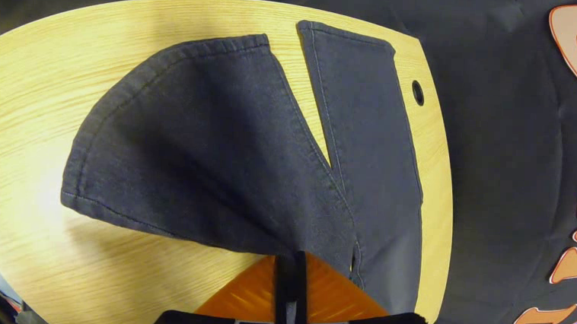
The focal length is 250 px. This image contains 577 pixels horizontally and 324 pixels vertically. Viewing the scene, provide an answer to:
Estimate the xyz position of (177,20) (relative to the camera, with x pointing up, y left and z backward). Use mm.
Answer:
(132, 93, -155)

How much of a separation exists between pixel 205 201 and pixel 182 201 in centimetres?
1.7

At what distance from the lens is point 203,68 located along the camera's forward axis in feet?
0.542

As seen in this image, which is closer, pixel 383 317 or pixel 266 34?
pixel 383 317

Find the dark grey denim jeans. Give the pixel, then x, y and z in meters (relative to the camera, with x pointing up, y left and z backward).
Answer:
(232, 157), at (0.003, 0.041, -0.176)

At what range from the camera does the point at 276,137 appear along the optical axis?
0.206 m

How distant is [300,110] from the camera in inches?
9.02

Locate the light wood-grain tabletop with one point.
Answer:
[34, 104]

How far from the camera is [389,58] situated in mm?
392

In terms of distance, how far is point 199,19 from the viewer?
167 millimetres

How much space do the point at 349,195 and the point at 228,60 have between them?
0.205 metres

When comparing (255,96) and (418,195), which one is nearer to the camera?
(255,96)

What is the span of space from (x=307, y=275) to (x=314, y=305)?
0.099 ft

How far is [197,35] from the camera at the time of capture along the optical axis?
0.168 metres

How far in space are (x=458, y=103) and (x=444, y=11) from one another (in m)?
0.348

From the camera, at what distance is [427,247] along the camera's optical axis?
0.479m

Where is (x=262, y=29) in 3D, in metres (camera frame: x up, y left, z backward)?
(0.156, 0.027, -0.217)

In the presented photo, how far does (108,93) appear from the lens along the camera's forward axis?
0.378ft

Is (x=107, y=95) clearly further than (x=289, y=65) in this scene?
No
